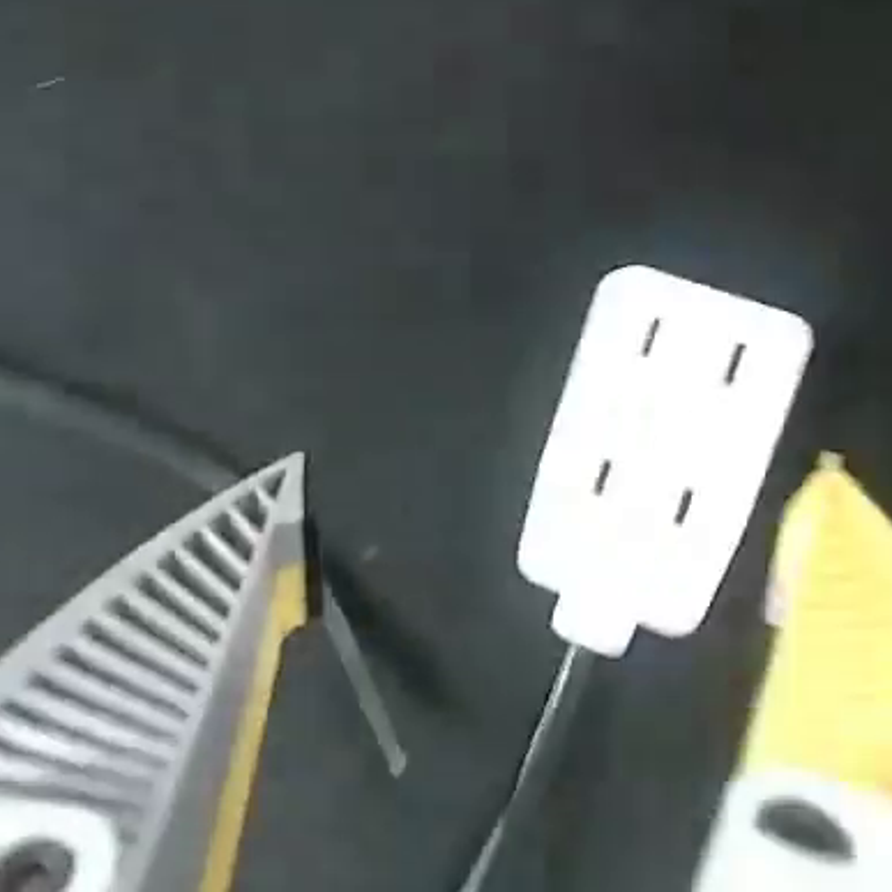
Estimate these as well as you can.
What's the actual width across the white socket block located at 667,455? about 3.3 centimeters
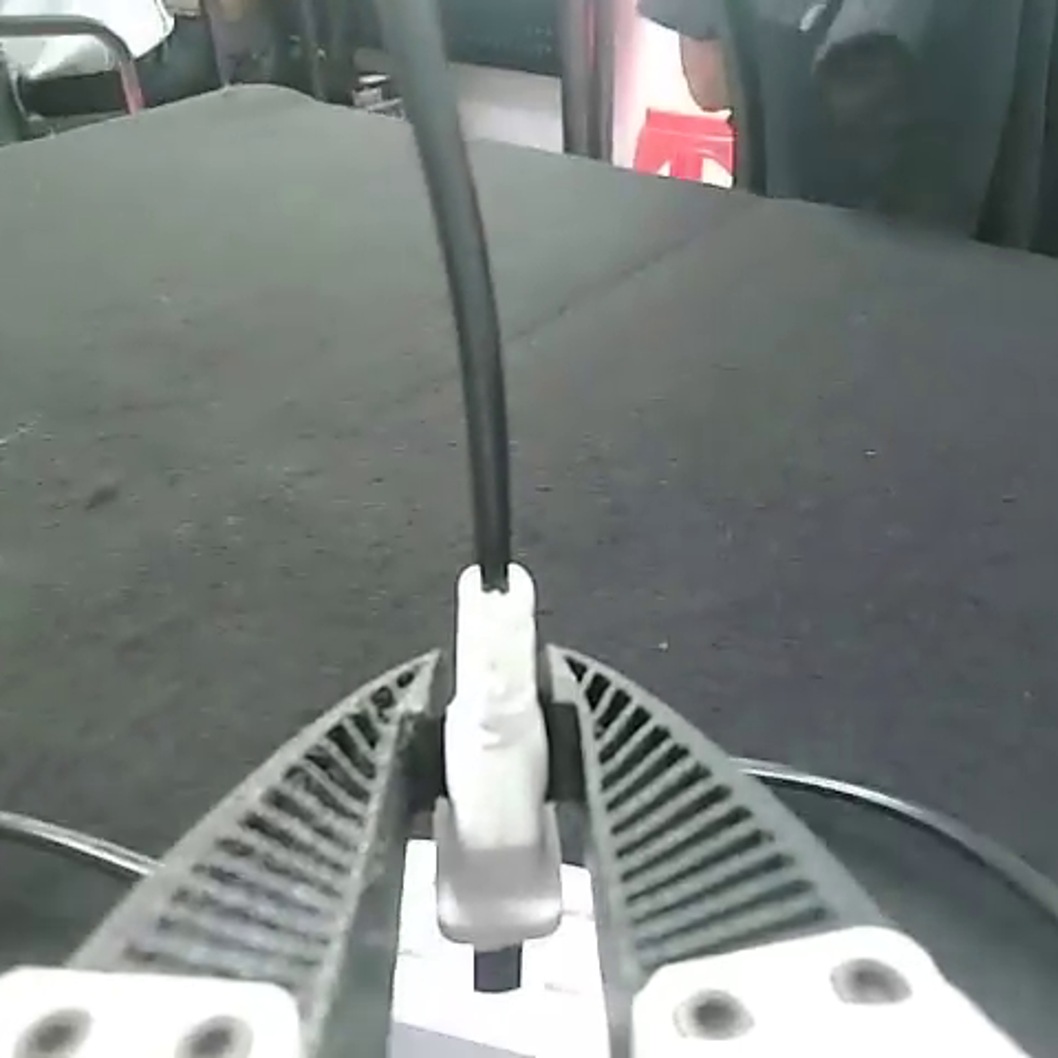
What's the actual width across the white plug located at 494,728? about 1.2 centimeters
